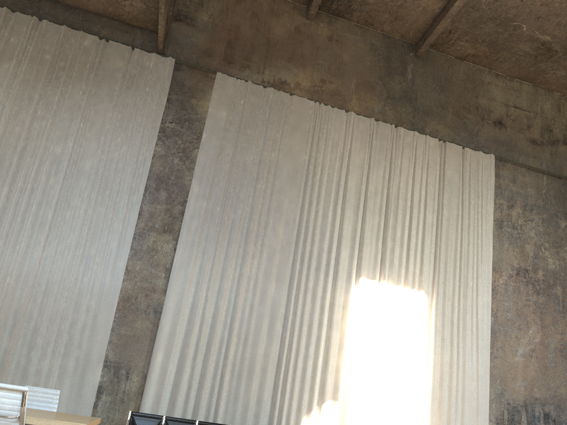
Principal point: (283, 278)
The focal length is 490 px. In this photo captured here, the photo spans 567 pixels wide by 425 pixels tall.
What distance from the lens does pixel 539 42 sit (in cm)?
1296

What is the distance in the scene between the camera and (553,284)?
12932 mm

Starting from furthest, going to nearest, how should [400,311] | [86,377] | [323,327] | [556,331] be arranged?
[556,331], [400,311], [323,327], [86,377]

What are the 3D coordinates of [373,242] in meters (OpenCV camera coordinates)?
(2.14, -0.85, 11.59)

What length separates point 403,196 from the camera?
12118 millimetres

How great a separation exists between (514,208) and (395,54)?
532cm

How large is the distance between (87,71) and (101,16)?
5.39ft

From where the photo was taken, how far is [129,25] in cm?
1139

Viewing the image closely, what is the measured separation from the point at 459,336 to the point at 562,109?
825 cm

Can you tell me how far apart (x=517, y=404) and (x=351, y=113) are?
8.23 metres

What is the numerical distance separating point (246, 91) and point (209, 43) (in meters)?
1.60

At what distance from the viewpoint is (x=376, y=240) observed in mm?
11623

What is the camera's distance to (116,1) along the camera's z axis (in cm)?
1078

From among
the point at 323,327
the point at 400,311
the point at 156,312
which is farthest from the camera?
the point at 400,311

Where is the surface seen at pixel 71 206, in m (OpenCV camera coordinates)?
(-4.31, -1.46, 9.90)

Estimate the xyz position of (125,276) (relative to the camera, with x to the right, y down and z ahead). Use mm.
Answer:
(-3259, -38, 10031)

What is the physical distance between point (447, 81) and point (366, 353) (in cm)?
815

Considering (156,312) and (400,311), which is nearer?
(156,312)

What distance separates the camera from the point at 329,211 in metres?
11.4

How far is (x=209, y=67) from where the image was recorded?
11.7m

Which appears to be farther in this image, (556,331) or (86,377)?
(556,331)

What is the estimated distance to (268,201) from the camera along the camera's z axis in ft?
36.5

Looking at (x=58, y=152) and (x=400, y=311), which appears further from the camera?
(x=400, y=311)
